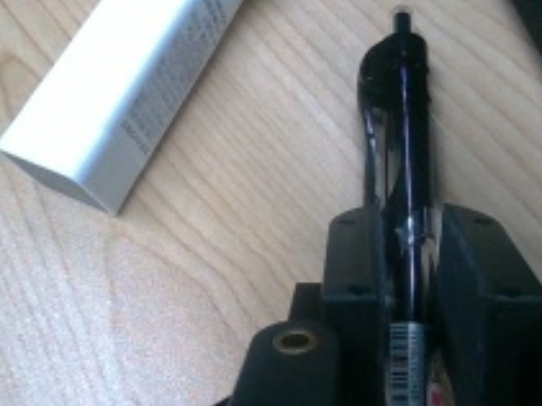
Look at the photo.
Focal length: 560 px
what depth is the black pen located at 396,116 at
I need it in millimetres. Roughly is fine. Write numbers in words.

One hundred one millimetres.

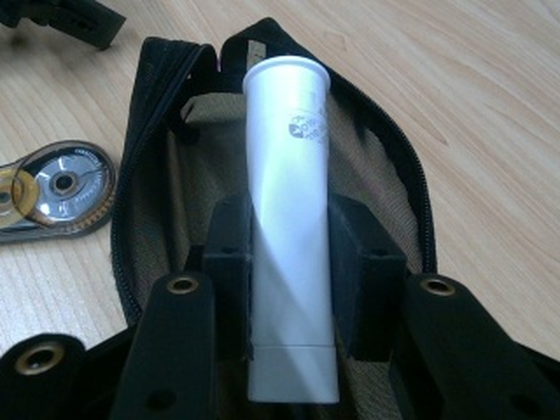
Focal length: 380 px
what depth is pixel 350,69 at
I need it in millimetres. Roughly is fine. Write numbers in words.

Two hundred fifty-one millimetres.

